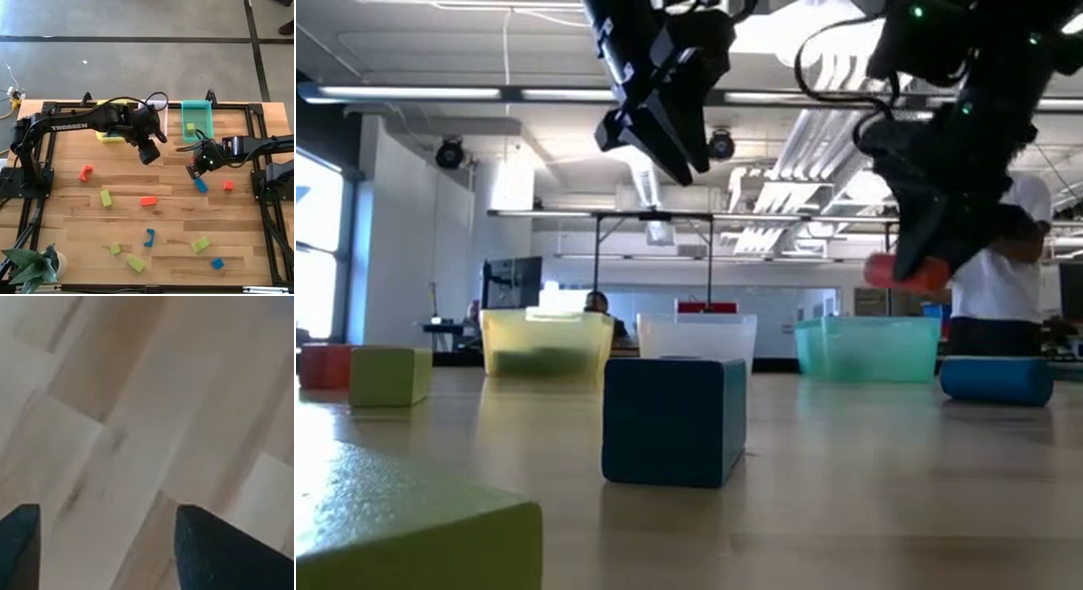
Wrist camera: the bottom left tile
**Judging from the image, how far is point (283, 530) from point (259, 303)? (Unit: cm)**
13.4

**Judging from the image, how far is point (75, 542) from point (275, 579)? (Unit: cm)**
21.8

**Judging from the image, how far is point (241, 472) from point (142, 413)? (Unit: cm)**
6.6

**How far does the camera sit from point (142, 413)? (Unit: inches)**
11.8

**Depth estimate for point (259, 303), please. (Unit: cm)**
32.4

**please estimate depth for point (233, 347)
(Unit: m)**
0.317

